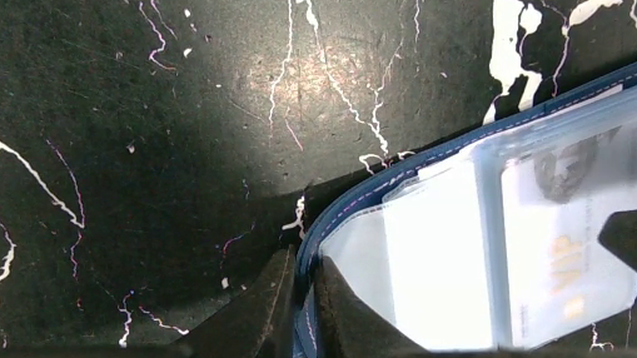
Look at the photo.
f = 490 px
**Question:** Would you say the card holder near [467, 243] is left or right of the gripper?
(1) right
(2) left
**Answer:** (1) right

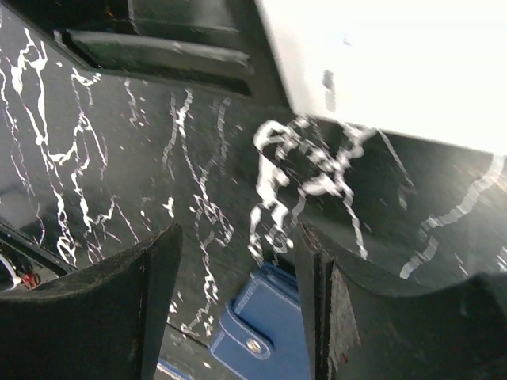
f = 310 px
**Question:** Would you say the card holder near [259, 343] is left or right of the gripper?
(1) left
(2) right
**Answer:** (2) right

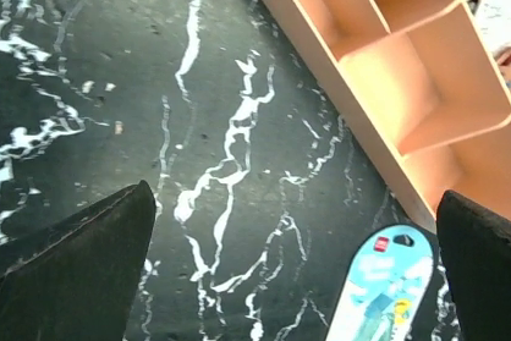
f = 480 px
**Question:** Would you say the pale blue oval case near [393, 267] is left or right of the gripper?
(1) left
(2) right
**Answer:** (2) right

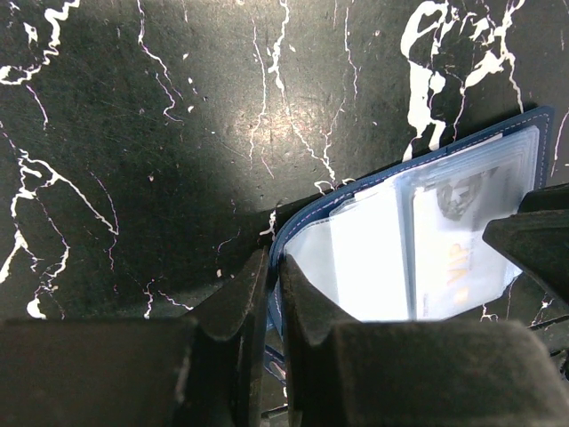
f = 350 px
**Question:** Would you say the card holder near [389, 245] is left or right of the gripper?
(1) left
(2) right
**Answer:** (2) right

